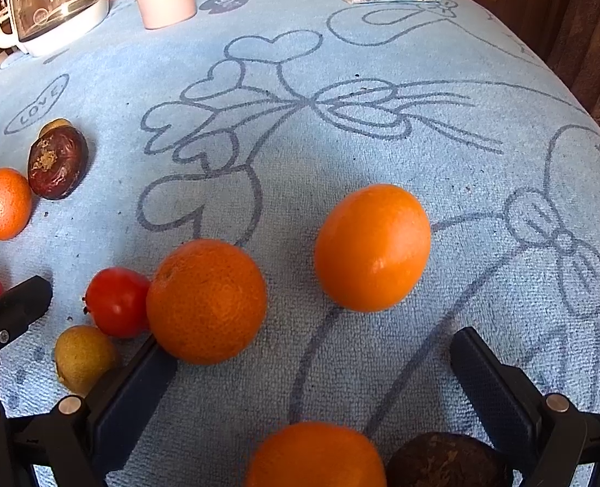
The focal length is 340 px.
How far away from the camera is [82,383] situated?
3.36 inches

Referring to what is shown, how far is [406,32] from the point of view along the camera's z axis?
243 millimetres

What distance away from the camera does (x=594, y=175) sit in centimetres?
15.0

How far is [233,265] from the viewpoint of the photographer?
0.09m

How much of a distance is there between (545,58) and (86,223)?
1218 millimetres

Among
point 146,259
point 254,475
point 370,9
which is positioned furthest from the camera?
point 370,9

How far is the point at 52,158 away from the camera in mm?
142

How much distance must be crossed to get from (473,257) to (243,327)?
0.09 m

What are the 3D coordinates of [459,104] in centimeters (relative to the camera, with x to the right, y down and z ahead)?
(10.2, -8.9, 18.4)

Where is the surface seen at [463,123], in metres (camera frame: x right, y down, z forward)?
(0.096, -0.071, 0.173)

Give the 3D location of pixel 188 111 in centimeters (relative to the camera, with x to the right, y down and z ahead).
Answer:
(-6.8, -8.0, 18.5)

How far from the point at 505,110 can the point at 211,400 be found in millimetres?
233

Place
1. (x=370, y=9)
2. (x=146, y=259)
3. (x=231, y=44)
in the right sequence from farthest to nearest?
(x=370, y=9), (x=231, y=44), (x=146, y=259)

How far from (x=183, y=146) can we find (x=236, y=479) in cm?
15.6

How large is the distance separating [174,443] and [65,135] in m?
0.16

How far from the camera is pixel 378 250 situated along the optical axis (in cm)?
9.4

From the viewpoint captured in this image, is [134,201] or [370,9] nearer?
[134,201]

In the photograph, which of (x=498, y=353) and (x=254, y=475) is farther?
(x=498, y=353)

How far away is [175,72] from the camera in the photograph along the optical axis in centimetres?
21.4

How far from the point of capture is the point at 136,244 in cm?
13.4

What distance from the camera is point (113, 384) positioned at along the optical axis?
0.07 metres

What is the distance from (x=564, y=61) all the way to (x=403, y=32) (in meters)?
0.71

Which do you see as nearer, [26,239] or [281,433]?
[281,433]
